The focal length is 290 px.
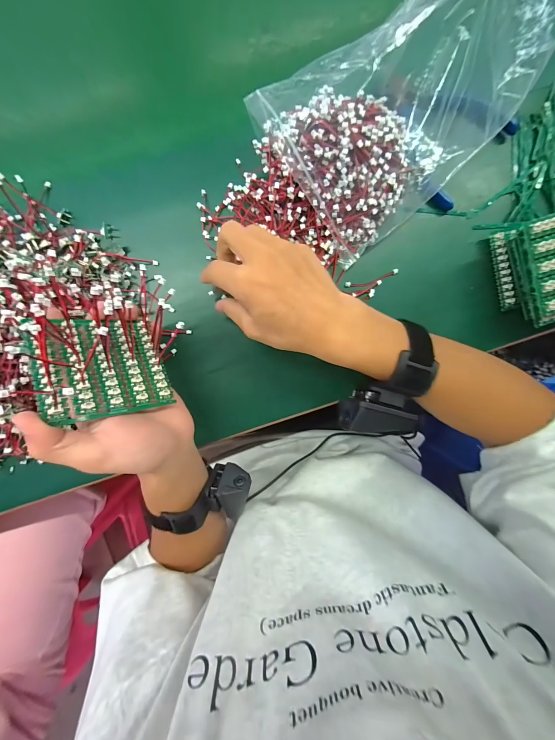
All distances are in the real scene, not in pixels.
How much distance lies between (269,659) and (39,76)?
0.781 metres

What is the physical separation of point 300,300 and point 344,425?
11.3 centimetres

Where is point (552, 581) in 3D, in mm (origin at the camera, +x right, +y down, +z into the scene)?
(181, 139, 188)

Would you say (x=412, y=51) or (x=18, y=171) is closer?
(x=412, y=51)

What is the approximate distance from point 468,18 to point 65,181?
61.5 cm

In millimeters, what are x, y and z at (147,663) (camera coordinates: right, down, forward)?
(-99, 222, 216)

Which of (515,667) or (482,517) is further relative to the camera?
(482,517)

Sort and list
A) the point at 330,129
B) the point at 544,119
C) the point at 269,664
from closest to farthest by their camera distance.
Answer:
the point at 269,664 < the point at 330,129 < the point at 544,119

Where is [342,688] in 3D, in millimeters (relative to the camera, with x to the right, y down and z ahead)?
(38, 189, 169)

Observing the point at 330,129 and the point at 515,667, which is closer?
the point at 515,667

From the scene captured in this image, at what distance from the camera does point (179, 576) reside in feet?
0.929

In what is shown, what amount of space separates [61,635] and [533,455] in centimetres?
76.1

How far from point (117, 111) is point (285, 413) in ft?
2.022

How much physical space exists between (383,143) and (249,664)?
421 mm

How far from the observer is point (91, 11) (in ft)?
1.400

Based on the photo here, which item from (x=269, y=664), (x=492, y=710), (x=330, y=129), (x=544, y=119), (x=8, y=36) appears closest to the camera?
(x=492, y=710)

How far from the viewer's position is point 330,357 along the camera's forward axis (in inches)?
8.81

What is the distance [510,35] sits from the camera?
0.219 metres

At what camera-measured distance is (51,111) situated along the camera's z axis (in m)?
0.464

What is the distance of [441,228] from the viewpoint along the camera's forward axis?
0.310 meters

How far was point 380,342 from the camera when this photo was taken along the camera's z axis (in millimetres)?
219

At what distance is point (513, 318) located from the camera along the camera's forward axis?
12.13 inches

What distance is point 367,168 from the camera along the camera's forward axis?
0.833ft
